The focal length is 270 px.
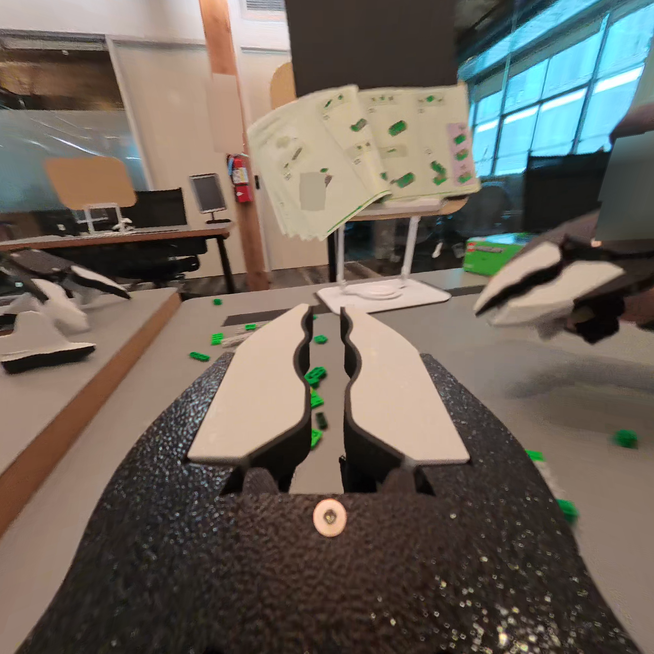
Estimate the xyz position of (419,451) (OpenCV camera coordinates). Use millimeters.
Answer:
(22, 29, 65)

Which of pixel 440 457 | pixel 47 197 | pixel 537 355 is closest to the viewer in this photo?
pixel 440 457

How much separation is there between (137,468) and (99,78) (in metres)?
4.428

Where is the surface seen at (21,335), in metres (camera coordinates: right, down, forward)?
(-0.318, 0.008, 0.286)

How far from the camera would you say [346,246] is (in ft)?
14.427

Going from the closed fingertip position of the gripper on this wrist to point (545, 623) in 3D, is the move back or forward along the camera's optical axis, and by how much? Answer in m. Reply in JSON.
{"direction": "back", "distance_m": 0.105}

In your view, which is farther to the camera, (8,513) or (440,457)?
(8,513)

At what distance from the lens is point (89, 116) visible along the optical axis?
2912mm

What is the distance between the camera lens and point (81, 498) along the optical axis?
0.187m

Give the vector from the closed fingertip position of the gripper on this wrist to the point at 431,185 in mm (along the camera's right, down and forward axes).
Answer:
(179, -233, 326)

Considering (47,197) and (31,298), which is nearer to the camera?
(31,298)

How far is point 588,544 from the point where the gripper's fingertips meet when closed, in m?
0.189

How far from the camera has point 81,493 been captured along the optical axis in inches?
7.50

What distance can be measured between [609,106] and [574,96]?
54.0cm

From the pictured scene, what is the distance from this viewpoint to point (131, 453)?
6.4cm

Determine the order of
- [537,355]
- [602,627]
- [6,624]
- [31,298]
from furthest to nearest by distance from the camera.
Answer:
1. [31,298]
2. [537,355]
3. [6,624]
4. [602,627]

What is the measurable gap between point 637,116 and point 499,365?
221 mm

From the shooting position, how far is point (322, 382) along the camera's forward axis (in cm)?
29.4

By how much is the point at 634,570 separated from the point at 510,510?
166mm

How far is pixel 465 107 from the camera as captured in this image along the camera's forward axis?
0.479 m

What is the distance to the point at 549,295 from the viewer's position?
0.713 feet

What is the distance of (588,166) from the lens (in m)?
1.236

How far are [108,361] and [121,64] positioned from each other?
4049 mm

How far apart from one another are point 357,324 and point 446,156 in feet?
1.662

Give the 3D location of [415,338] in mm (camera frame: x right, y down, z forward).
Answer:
(121, 16, 373)

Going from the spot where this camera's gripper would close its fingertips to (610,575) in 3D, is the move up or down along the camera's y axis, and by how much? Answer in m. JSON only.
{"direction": "down", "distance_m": 0.131}
